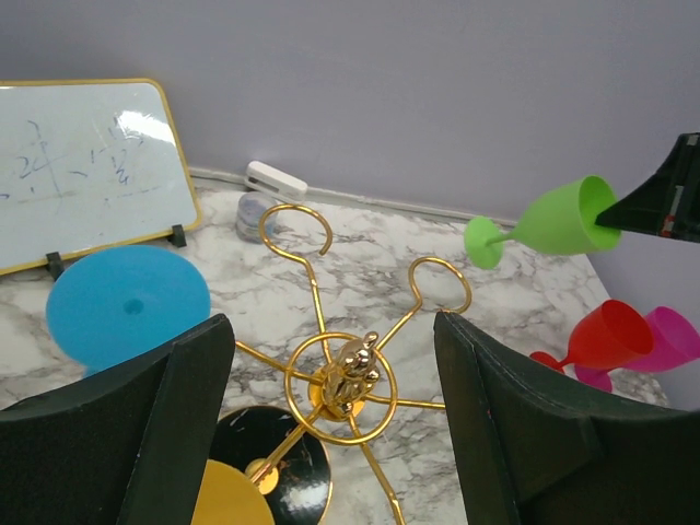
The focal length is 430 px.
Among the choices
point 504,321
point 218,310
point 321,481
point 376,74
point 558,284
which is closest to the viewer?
point 321,481

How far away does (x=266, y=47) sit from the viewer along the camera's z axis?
568 mm

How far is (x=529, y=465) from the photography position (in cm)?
7.2

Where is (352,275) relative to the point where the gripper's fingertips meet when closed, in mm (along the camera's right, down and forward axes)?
(5, -8, 529)

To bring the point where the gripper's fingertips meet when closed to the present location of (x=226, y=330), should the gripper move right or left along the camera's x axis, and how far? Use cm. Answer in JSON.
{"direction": "left", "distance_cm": 3.4}

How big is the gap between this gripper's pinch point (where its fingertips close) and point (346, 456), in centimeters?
41.5

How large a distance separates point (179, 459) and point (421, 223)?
743mm

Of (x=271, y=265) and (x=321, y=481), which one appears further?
(x=271, y=265)

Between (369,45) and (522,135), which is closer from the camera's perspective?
(369,45)

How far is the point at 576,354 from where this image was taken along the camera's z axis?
0.615m

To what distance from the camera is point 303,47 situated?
0.575 metres

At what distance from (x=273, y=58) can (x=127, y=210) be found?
0.281 meters

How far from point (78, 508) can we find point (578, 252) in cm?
49.8

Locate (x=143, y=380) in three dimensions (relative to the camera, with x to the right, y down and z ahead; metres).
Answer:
(-0.043, 0.023, 0.087)

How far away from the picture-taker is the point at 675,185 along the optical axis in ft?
1.325

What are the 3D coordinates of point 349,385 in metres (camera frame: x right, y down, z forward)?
(-0.002, 0.061, 0.224)

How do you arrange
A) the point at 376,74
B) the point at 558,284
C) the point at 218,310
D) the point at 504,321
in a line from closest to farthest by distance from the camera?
the point at 218,310 < the point at 376,74 < the point at 504,321 < the point at 558,284

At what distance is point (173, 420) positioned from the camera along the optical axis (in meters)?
0.097

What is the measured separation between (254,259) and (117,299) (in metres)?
0.417

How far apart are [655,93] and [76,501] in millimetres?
914

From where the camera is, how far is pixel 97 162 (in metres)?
0.533

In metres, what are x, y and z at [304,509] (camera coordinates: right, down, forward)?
(-0.051, 0.250, 0.441)

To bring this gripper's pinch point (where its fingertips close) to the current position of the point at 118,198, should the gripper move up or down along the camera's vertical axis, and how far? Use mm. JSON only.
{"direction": "up", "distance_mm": 108}

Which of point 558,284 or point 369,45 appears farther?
point 558,284

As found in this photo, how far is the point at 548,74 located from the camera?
0.659 metres

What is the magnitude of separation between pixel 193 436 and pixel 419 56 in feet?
2.036

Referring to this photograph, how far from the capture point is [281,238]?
26.47 inches
